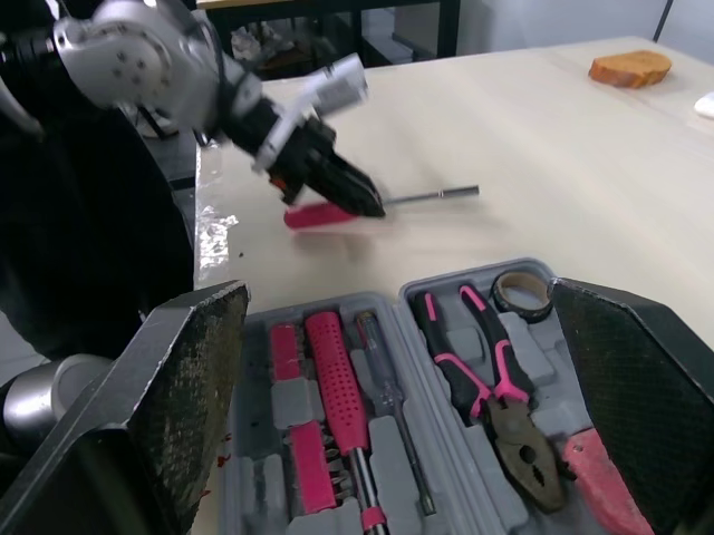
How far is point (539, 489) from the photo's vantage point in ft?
0.70

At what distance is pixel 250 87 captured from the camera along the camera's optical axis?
1.103 feet

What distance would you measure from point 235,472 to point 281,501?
3.0 centimetres

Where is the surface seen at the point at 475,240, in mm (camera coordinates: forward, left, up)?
(379, -102, 24)

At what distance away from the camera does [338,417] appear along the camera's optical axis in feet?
0.81

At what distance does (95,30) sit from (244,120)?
108 millimetres

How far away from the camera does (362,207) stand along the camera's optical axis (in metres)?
0.37

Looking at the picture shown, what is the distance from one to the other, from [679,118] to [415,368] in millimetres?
523

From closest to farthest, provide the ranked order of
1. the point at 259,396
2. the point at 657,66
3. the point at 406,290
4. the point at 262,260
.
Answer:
the point at 259,396
the point at 406,290
the point at 262,260
the point at 657,66

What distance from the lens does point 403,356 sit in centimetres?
27.4

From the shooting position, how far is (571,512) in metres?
0.21

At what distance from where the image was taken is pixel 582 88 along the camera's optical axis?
621 mm

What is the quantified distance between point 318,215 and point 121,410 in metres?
0.34

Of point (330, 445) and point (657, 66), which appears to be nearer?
point (330, 445)

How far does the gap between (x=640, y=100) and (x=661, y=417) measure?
0.67m

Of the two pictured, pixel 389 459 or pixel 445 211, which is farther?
pixel 445 211

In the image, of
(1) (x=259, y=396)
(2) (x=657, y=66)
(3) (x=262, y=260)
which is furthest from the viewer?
(2) (x=657, y=66)

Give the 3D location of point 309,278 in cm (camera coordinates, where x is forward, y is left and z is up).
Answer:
(35.7, 4.0, -0.9)

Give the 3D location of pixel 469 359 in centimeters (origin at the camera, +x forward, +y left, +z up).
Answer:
(27.7, -7.0, -5.8)

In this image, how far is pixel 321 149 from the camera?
347 mm

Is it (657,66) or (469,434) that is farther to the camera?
(657,66)

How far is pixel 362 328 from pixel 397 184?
0.20 meters

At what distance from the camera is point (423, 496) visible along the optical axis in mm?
218
